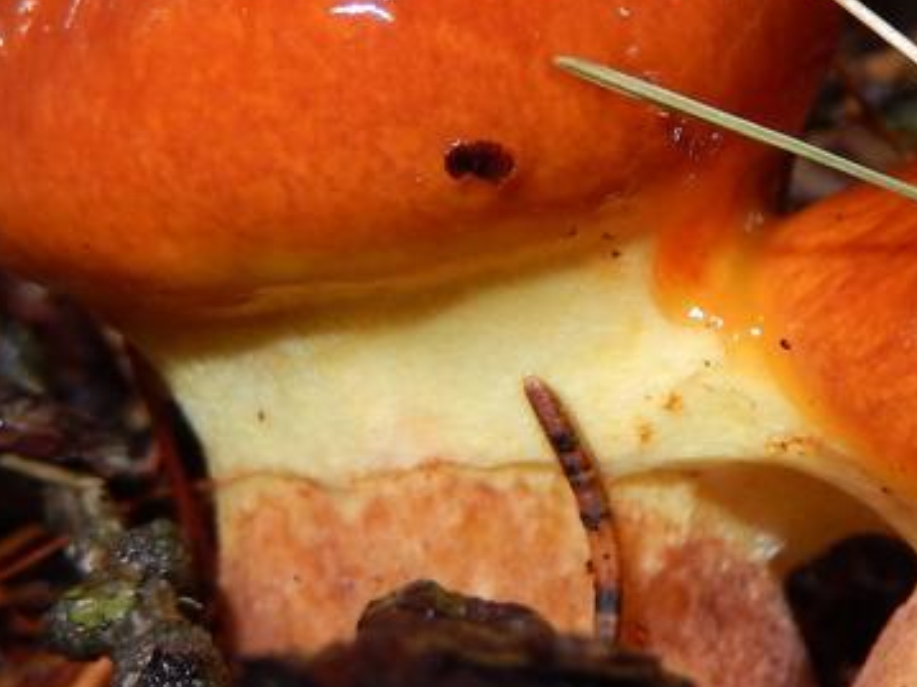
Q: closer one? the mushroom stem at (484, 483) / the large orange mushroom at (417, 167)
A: The large orange mushroom is closer to the camera.
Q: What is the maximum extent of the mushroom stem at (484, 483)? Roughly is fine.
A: About 2 in.
